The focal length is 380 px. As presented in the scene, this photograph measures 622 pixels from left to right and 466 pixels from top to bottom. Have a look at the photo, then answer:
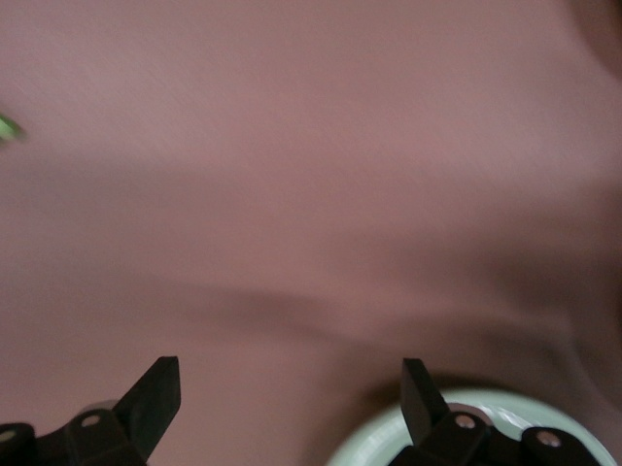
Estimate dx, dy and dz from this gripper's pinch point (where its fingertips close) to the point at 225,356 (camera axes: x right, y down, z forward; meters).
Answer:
(-0.047, 0.016, 0.080)

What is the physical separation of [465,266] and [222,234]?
0.151 m

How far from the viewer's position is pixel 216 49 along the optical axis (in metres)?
0.214

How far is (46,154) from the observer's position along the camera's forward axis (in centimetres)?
22.6

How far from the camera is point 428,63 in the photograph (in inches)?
8.40

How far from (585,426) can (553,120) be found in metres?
0.199

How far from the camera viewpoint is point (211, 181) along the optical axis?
0.226 meters

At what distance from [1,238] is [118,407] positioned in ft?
0.617

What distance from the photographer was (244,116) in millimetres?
220

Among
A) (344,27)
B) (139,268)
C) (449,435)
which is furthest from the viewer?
(139,268)

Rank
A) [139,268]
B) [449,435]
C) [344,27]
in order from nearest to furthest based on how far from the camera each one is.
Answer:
[449,435] → [344,27] → [139,268]

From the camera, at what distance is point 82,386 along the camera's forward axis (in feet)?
0.821

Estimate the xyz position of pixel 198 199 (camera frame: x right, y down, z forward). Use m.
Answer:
(-0.070, -0.023, 0.228)

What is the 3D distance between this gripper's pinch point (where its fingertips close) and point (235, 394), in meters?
0.103

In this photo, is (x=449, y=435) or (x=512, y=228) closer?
(x=449, y=435)

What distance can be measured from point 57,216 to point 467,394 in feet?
0.889

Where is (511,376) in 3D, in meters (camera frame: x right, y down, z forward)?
(0.128, 0.090, 0.242)

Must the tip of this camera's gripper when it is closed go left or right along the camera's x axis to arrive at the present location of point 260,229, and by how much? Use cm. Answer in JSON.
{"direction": "left", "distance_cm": 2.2}

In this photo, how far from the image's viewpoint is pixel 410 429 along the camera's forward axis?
0.439 feet

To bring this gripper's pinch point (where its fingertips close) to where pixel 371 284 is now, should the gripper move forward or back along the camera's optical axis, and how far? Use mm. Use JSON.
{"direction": "forward", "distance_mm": 70}

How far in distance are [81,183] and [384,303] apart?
0.201m

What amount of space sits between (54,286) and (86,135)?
99 millimetres

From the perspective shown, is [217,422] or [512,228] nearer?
[512,228]

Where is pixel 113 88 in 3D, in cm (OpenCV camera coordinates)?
(-11.8, -8.7, 21.9)

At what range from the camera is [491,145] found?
0.220 meters

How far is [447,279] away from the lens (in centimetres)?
23.3
